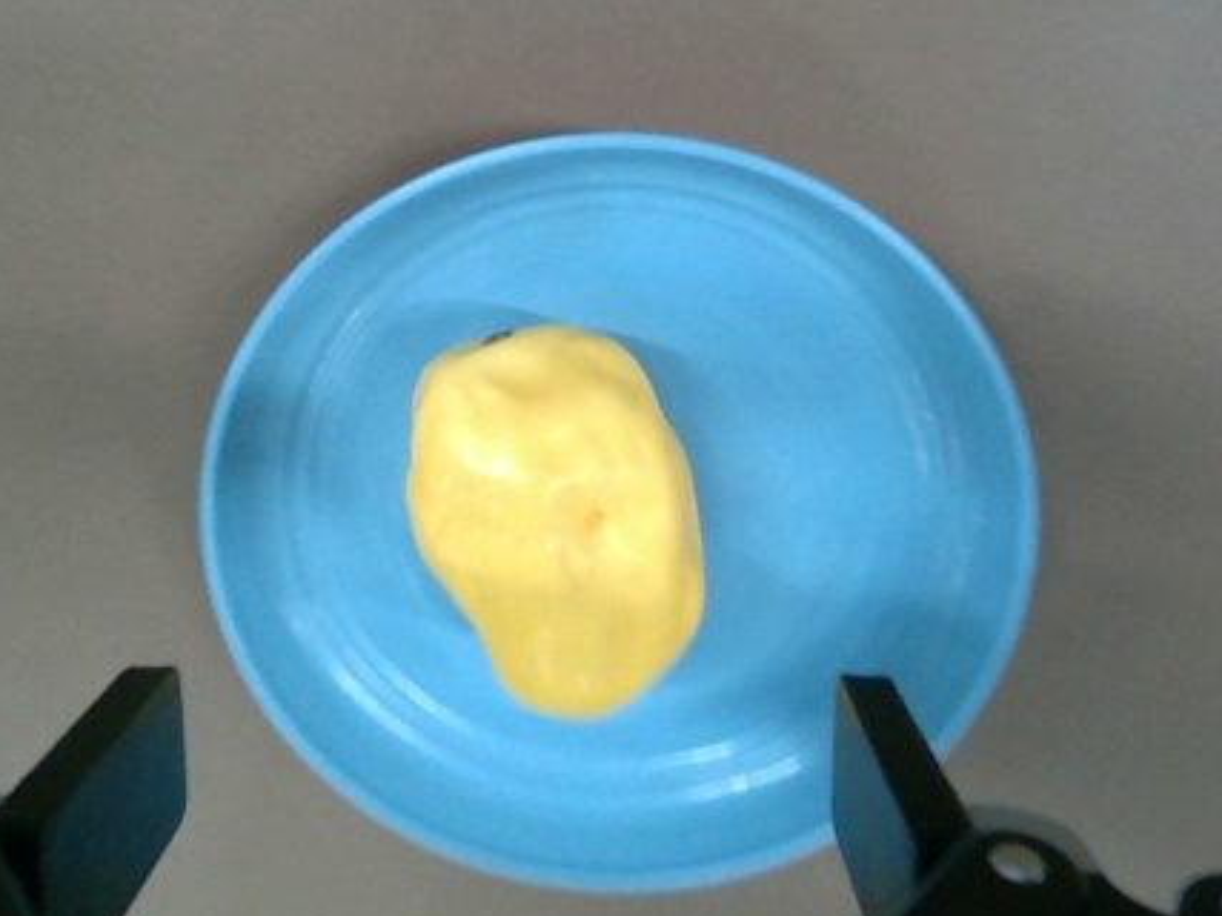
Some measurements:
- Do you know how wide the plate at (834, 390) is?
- around 19.8 cm
